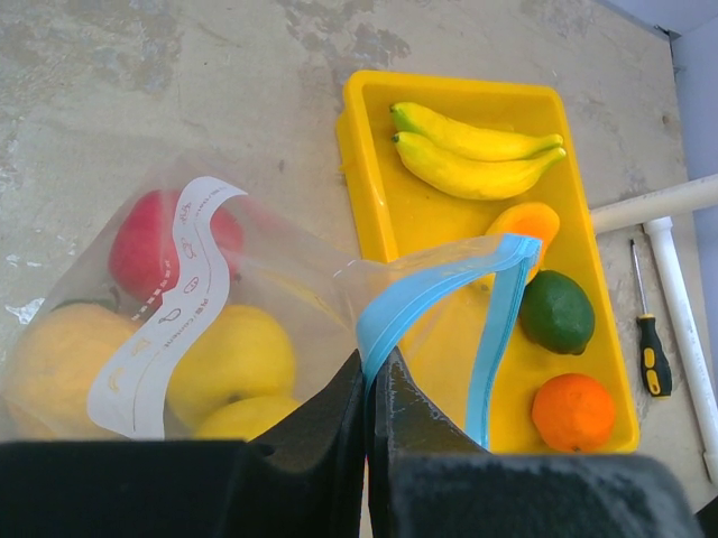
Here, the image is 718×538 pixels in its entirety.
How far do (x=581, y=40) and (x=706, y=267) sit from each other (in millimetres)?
397

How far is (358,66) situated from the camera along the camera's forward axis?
0.445m

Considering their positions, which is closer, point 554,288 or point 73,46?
point 73,46

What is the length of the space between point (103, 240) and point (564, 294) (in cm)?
37.8

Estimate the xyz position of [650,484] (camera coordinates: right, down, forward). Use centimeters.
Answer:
(1.9, 1.4, 3.0)

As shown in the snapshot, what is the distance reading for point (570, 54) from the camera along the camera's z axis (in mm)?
600

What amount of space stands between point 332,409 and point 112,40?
1.191ft

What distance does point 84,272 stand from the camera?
12.65 inches

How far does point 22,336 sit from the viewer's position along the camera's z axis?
11.87 inches

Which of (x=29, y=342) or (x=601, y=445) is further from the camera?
(x=601, y=445)

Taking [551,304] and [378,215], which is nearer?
[378,215]

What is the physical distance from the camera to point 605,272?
1.833ft

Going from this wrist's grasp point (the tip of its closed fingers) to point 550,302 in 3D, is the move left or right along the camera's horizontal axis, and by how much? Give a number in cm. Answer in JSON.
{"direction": "right", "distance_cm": 17.3}

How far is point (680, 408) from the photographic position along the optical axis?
582 millimetres

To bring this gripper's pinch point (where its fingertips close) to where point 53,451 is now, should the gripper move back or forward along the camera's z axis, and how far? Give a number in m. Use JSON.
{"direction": "back", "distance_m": 0.113}

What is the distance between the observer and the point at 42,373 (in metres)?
0.286

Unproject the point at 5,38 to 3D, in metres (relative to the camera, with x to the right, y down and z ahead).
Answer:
(-0.223, -0.146, 0.326)

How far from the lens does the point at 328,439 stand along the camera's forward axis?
0.077 meters

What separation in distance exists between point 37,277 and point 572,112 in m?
0.573

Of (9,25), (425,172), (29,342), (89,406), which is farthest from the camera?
(425,172)

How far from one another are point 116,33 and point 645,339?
2.012ft

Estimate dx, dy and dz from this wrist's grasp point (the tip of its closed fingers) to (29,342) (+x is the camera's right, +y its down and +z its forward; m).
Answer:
(-0.199, 0.018, 0.152)

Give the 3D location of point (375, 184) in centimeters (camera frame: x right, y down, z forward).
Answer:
(1.3, -6.3, 35.8)

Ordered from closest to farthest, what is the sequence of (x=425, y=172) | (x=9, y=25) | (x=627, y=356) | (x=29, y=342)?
(x=29, y=342) < (x=9, y=25) < (x=425, y=172) < (x=627, y=356)

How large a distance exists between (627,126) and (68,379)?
2.262 feet

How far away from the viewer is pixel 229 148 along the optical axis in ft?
1.243

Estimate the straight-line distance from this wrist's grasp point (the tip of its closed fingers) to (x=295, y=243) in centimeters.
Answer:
24.8
